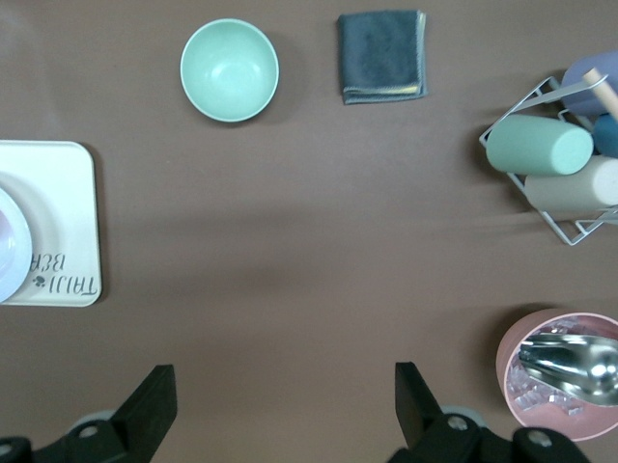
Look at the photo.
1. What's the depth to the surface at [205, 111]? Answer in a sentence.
The range from the camera to the surface at [205, 111] is 51.6 centimetres.
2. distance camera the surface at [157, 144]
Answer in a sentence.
Measured from the camera, the surface at [157, 144] is 57.7 centimetres away.
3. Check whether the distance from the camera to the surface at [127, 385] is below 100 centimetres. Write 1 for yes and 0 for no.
1
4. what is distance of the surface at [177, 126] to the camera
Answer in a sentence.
The range from the camera to the surface at [177, 126] is 57.2 centimetres.
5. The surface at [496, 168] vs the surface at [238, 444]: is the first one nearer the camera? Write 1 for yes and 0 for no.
1
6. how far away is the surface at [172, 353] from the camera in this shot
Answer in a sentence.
Seen from the camera, the surface at [172, 353] lies at a depth of 62.9 centimetres.
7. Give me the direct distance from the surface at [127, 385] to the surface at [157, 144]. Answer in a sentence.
A straight line from the surface at [127, 385] to the surface at [157, 144] would be 41.3 centimetres long.
